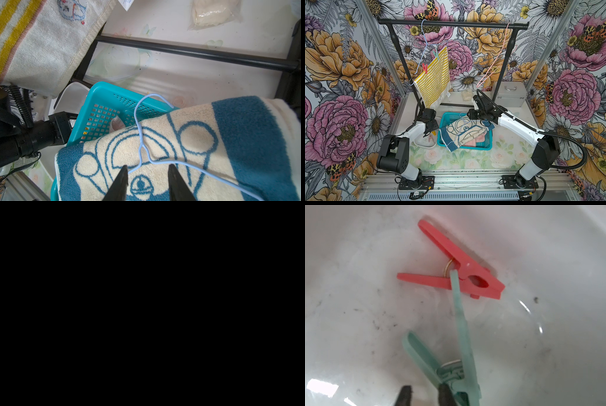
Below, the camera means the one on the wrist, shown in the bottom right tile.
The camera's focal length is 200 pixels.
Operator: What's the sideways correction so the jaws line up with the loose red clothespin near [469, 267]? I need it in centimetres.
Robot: right 2.2
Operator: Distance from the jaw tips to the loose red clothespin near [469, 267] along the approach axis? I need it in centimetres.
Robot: 3.5
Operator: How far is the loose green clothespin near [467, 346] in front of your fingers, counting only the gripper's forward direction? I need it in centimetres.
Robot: 1.7
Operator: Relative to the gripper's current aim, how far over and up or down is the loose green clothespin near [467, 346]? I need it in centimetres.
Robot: right 2.1; up 1.4
